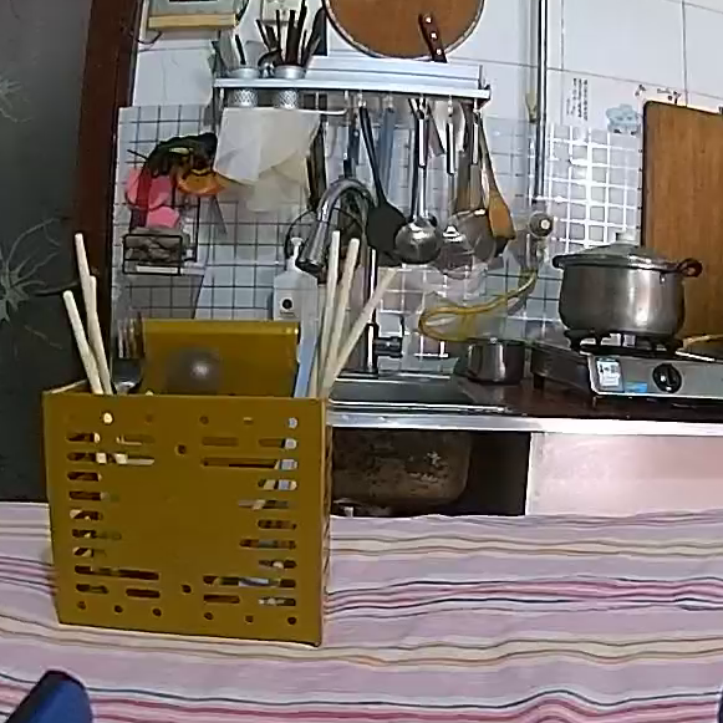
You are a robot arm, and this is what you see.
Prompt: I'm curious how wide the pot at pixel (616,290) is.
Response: 16.2 cm

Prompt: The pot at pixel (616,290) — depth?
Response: 132.8 cm

